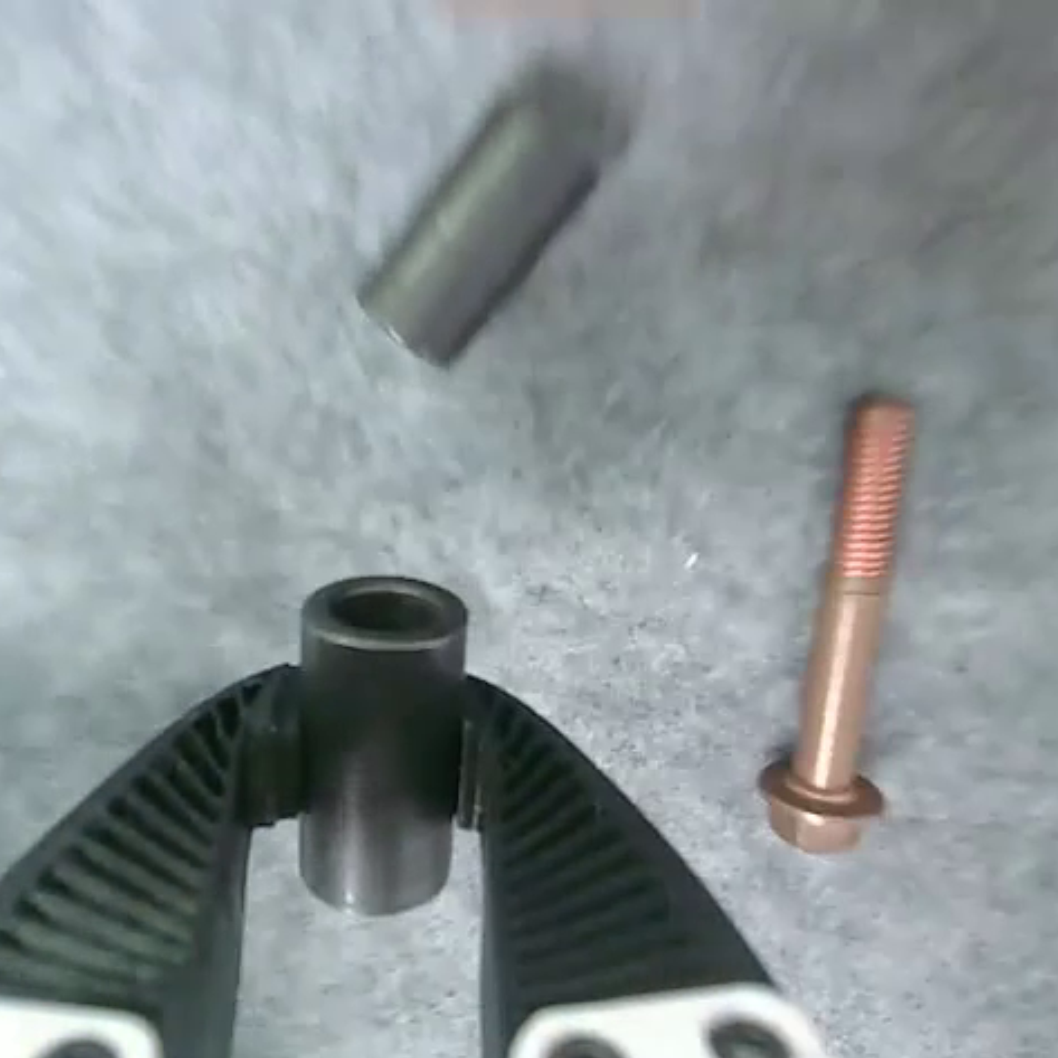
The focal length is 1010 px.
Guess how far the blurred sleeve located at 488,213 is from the lens.
(A) 87 millimetres
(B) 56 millimetres
(C) 36 millimetres
(D) 136 millimetres
Answer: D
Test: the blurred sleeve located at 488,213 width greater than 7 millimetres?
(A) Yes
(B) No
Answer: A
Please, the length of the blurred sleeve located at 488,213?
(A) 98 millimetres
(B) 207 millimetres
(C) 438 millimetres
(D) 47 millimetres
Answer: D
Give me the depth of the held sleeve located at 383,649.
(A) 902 millimetres
(B) 220 millimetres
(C) 446 millimetres
(D) 109 millimetres
Answer: D
